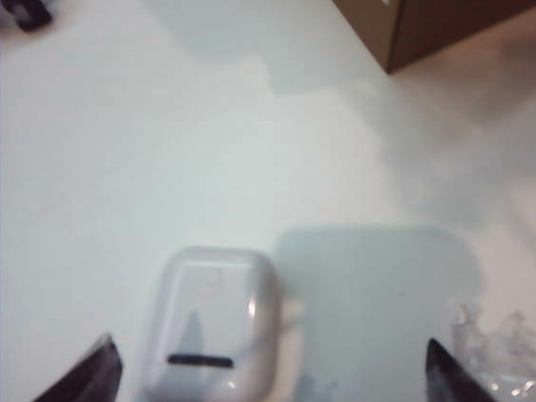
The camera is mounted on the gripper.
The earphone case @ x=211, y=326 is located 6 centimeters from the end effector's fingertips.
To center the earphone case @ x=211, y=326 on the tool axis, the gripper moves 3 centimeters left and 4 centimeters down.
